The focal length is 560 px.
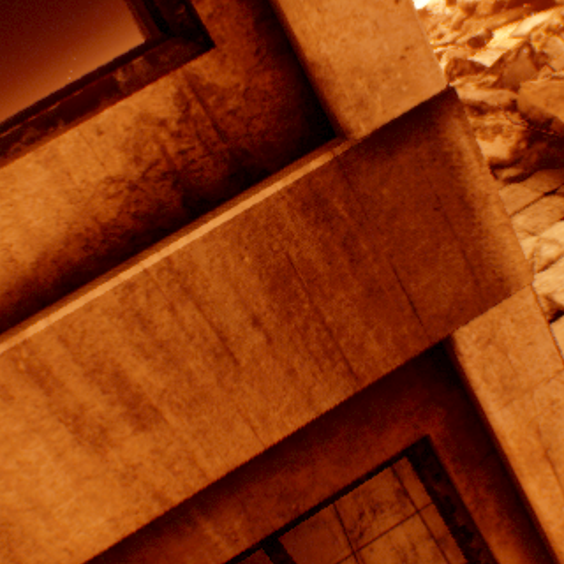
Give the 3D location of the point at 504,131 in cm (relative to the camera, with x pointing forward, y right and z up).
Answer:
(960, 394, 268)

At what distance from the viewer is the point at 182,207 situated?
1582 mm

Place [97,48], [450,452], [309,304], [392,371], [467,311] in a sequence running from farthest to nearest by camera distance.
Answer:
[97,48]
[450,452]
[392,371]
[467,311]
[309,304]

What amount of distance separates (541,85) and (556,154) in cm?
115

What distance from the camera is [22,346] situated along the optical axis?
1.49 metres

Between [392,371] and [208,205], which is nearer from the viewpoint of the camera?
[208,205]

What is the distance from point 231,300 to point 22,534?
88 centimetres

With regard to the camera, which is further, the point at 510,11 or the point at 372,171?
the point at 510,11

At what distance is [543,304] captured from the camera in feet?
19.7

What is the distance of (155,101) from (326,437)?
3.91ft

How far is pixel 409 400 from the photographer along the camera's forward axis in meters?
1.94

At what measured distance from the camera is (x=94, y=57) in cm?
1956

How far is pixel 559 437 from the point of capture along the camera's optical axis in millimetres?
1951

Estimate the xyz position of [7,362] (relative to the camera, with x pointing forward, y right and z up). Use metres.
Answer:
(1.50, -0.70, -0.20)

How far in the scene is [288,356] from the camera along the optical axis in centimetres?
165

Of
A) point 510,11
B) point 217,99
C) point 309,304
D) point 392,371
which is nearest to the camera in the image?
point 217,99

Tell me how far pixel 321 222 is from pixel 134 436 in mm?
792

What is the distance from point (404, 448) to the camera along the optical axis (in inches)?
81.3

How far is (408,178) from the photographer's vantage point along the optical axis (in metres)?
1.54

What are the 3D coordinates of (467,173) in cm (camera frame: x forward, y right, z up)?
(157, 53, 31)

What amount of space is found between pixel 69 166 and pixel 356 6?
856mm

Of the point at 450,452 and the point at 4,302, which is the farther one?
the point at 450,452

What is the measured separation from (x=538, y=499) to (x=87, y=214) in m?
1.78
